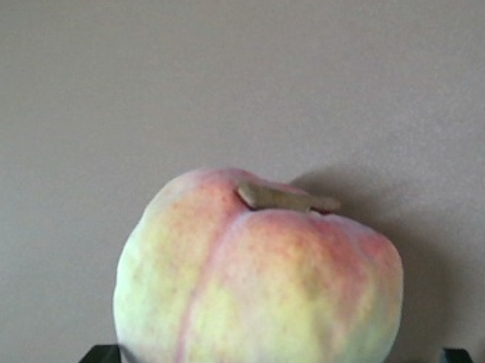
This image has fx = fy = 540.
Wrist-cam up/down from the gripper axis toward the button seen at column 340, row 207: Not in the image
